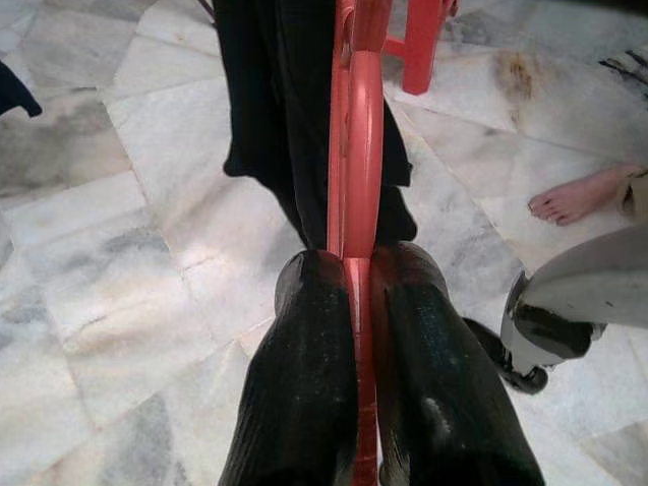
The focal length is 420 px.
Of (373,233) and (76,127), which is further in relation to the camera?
(76,127)

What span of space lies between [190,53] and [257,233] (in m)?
0.56

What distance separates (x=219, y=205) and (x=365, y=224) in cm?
87.0

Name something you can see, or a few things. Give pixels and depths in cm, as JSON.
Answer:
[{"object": "red stool", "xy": [420, 45], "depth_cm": 91.5}]

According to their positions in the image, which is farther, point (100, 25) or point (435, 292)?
point (100, 25)

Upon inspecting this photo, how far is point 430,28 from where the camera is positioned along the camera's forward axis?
876 mm

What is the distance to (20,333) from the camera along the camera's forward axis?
84.0 cm

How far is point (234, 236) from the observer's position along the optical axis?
894mm

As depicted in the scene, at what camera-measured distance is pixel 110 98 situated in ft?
3.42

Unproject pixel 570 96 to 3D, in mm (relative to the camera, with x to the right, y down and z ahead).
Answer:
(609, -363, 1006)

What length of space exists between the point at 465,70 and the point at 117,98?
35.05 inches

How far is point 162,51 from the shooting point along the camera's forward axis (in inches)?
42.93

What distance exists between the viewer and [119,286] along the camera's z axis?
2.840ft

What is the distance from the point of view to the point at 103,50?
110.3 cm

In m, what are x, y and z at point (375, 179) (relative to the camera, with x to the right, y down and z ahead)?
(0.011, -0.014, 0.090)

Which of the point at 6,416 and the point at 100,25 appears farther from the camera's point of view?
the point at 100,25

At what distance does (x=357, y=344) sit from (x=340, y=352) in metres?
0.02

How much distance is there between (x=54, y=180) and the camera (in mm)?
964
